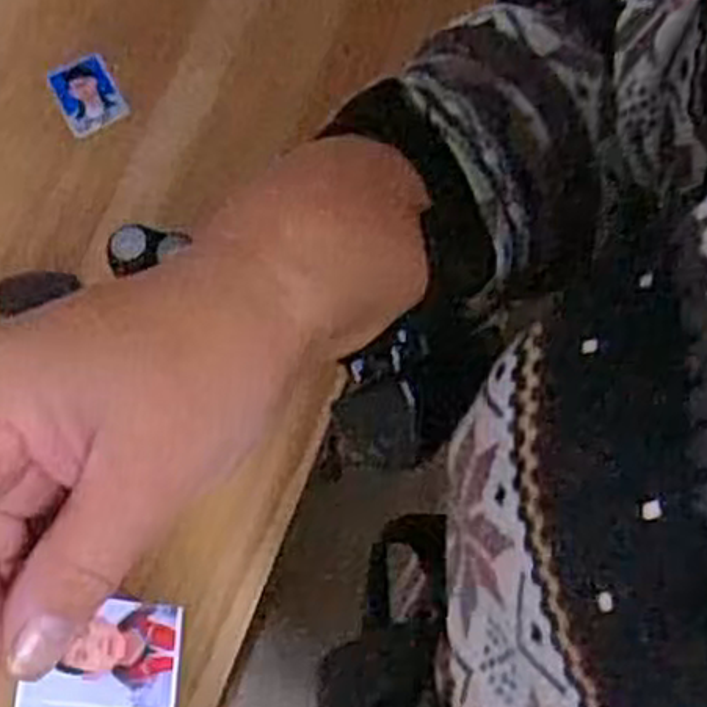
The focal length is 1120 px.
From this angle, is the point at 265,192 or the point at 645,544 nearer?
the point at 645,544

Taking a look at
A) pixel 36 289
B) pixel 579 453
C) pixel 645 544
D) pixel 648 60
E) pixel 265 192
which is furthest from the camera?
pixel 36 289

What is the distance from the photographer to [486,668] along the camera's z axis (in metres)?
0.293

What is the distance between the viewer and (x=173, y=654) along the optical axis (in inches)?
10.91

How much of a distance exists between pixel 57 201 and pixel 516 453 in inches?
21.12

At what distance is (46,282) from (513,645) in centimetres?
49.2

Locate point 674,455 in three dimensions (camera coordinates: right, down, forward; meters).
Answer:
(0.073, 0.023, 0.255)

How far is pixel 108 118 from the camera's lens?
763mm

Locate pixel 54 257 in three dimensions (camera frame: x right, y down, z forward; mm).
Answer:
(-199, -64, 741)

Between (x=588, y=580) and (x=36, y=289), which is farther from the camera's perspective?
(x=36, y=289)

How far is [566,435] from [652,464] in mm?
27

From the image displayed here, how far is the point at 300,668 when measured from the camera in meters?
1.307

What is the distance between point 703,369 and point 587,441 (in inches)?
1.27

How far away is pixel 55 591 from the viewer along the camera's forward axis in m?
0.255

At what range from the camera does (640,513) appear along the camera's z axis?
0.826 feet

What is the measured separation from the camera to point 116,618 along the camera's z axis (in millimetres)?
276

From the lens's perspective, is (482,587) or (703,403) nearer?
(703,403)

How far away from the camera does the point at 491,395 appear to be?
1.008 feet

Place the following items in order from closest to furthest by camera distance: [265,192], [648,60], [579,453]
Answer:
1. [579,453]
2. [265,192]
3. [648,60]

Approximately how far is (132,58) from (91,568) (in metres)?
0.586

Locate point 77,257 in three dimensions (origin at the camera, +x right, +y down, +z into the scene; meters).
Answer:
(-0.183, -0.063, 0.738)

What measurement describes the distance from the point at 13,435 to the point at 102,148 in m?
0.532

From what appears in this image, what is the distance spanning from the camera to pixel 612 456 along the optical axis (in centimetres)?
26.7
